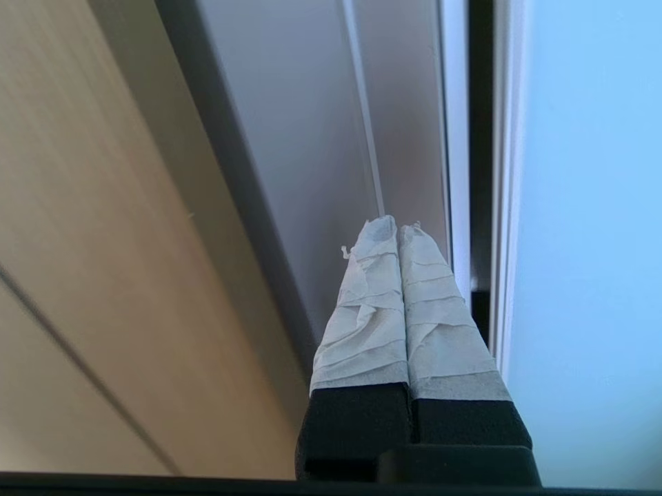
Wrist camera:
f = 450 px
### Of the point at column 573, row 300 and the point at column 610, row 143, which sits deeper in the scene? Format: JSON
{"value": "point at column 573, row 300"}

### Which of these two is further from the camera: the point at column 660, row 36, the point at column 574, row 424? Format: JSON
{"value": "point at column 574, row 424"}

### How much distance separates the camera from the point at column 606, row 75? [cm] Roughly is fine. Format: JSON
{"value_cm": 28}

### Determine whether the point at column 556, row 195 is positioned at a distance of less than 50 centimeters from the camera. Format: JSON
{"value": true}

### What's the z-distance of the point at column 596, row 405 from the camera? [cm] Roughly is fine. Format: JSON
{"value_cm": 47}

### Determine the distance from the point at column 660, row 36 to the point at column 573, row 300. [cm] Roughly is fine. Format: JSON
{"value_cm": 22}

